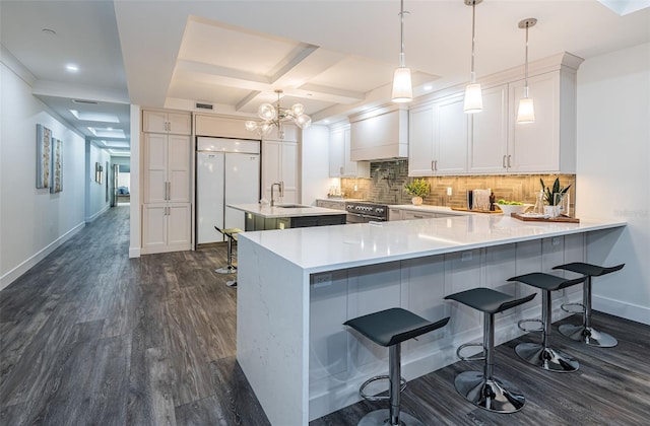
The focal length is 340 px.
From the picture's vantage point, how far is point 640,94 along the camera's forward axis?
303 centimetres

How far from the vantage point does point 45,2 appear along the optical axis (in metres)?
2.79

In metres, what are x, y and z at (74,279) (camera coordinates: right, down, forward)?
(-3.15, 0.84, 4.31)

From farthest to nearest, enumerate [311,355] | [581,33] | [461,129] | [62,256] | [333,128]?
1. [333,128]
2. [62,256]
3. [461,129]
4. [581,33]
5. [311,355]

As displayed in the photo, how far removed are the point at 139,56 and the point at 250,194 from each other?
3.64 m

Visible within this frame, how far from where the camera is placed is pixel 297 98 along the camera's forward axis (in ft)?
18.4

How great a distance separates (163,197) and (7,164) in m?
2.22

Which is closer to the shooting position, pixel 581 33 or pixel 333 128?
pixel 581 33

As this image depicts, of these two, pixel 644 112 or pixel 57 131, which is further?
pixel 57 131

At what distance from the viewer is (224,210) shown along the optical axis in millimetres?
6480

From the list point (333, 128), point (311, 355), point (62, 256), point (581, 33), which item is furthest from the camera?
point (333, 128)

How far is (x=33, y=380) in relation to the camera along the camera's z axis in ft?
6.91

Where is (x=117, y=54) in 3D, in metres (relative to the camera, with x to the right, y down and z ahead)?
(-2.35, -1.80, 3.88)

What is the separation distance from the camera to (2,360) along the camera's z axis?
233 cm

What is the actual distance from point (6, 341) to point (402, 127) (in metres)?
4.96

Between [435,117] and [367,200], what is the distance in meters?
2.24

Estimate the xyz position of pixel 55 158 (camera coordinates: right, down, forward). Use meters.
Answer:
(-4.68, -0.94, 5.95)

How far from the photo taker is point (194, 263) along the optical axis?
526 cm

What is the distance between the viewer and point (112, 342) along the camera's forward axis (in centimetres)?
264

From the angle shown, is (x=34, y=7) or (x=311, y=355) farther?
(x=34, y=7)

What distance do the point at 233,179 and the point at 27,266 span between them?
3266mm

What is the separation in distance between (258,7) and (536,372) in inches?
122

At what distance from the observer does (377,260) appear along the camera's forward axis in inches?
59.7
